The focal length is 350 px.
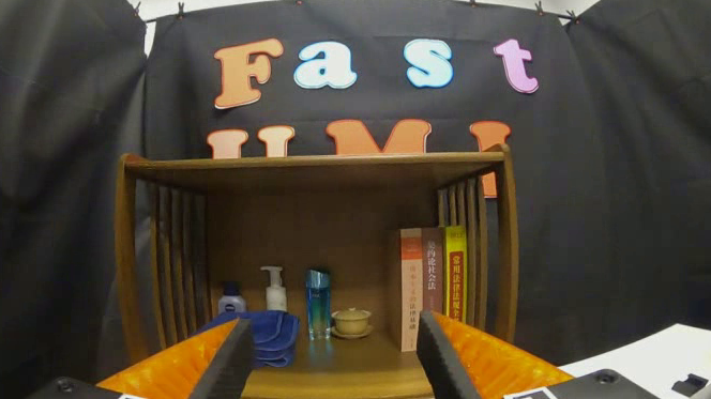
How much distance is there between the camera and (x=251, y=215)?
84.5 centimetres

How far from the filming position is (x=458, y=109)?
1.299 metres

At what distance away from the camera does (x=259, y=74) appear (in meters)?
1.307

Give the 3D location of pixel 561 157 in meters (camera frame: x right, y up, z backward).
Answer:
(0.868, 0.189, -1.281)

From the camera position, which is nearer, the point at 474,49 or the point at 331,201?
the point at 331,201

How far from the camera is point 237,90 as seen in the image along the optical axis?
1295 mm

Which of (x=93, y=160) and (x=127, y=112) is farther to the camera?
(x=127, y=112)

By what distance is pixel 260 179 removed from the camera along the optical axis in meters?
0.611

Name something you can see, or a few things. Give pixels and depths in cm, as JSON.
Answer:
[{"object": "desk", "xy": [339, 373], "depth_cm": 57.1}]

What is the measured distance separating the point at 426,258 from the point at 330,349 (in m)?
0.311

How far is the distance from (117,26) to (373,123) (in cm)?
119.4

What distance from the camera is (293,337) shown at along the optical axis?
63.4 cm

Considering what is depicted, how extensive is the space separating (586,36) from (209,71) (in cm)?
187.0

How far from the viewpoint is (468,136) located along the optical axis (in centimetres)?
128.4

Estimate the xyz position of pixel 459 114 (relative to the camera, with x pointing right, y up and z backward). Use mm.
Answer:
(413, 375, -1295)

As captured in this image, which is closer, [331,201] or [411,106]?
[331,201]

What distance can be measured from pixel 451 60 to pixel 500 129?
15.56 inches

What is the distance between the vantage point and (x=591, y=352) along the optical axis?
3.838ft
